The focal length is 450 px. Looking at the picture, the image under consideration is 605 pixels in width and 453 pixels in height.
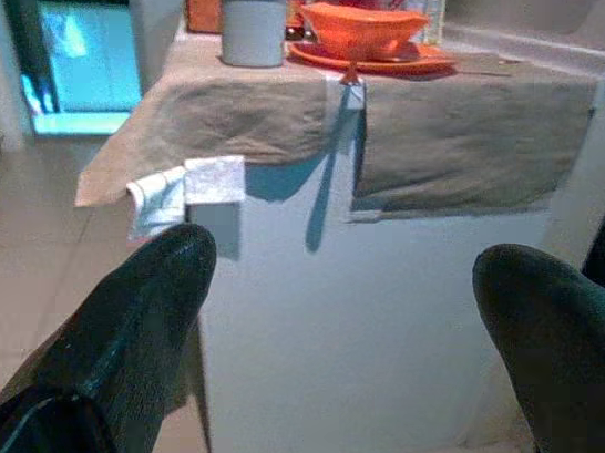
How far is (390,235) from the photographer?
674 millimetres

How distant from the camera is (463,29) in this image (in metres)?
0.899

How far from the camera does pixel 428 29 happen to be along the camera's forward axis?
0.874 m

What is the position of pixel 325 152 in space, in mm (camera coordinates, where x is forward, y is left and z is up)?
(579, -29, 95)

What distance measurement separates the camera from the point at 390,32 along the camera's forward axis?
0.581 meters

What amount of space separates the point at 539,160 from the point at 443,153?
16.1 cm

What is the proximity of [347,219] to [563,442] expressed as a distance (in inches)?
22.48

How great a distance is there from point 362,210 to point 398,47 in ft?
0.759

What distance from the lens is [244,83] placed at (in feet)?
1.636

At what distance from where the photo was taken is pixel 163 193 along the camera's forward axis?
0.491 metres

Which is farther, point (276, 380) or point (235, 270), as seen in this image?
point (276, 380)

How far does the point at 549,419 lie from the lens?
0.077 m

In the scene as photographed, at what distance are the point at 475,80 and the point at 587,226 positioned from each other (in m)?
0.368

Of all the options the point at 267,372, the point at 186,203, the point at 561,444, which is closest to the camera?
the point at 561,444

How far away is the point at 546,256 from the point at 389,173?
0.509m

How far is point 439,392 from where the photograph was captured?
0.902m

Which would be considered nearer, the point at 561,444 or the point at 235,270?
the point at 561,444

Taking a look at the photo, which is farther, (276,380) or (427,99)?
(276,380)

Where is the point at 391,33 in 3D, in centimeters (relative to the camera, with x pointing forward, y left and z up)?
(58.3, -11.5, 25.0)

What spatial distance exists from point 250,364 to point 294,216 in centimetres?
28.7

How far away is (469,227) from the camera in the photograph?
0.700m

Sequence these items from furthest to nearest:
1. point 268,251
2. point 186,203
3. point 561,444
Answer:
1. point 268,251
2. point 186,203
3. point 561,444

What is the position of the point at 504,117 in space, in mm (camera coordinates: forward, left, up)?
(595, -268, 144)
